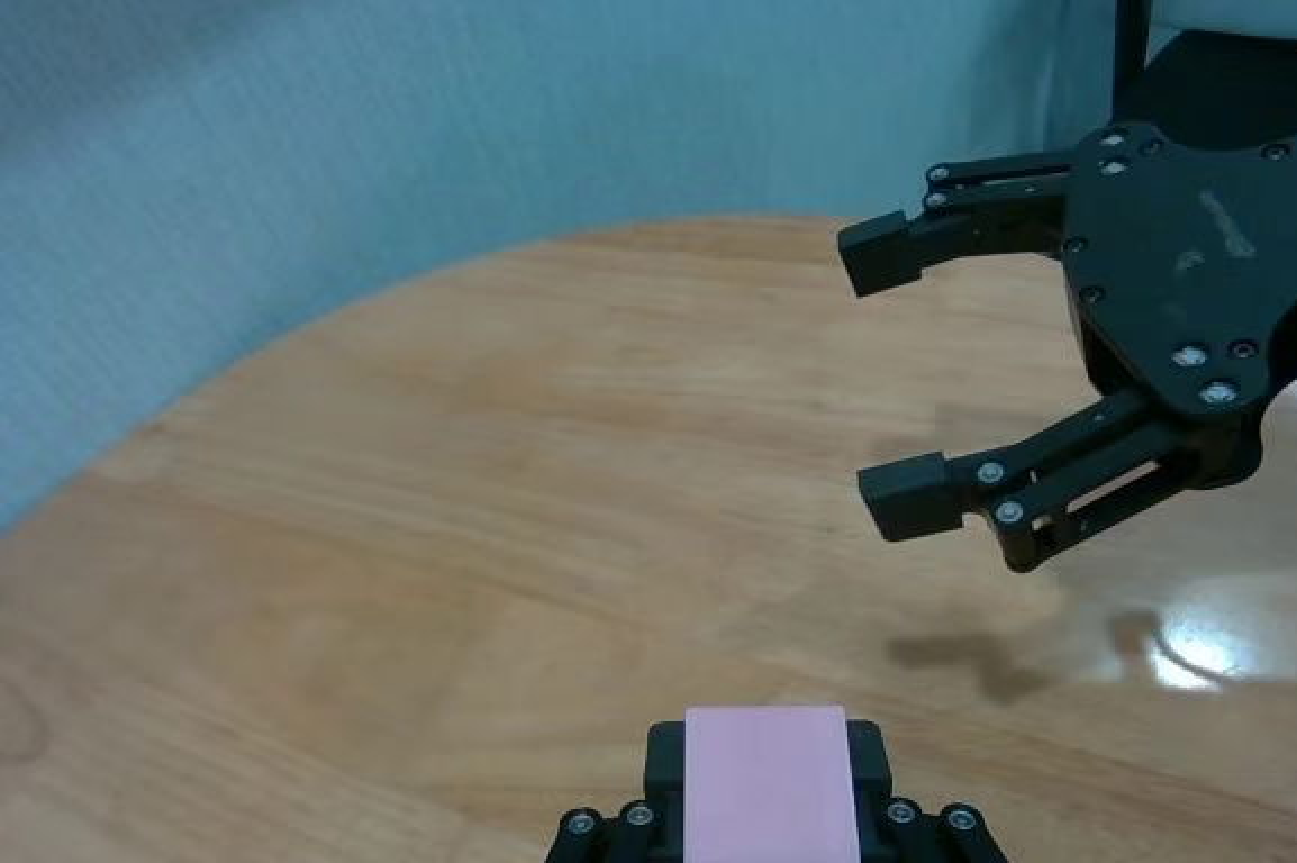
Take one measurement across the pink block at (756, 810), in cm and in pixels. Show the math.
True size ≈ 2.9 cm
Endpoints: (685, 812), (853, 808)
Size in pixels = sqrt((853 - 685)^2 + (812 - 808)^2) = 168 px
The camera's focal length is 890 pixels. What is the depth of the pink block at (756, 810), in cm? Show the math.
Depth = focal length * true size / size in pixels = 890 * 2.9 / 168 = 15.4 cm
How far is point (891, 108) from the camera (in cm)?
86.6
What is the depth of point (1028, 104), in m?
1.146
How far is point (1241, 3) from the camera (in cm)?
101.5
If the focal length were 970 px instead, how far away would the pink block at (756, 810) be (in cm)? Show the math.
Depth = focal length * true size / size in pixels = 970 * 2.9 / 168 = 16.7 cm
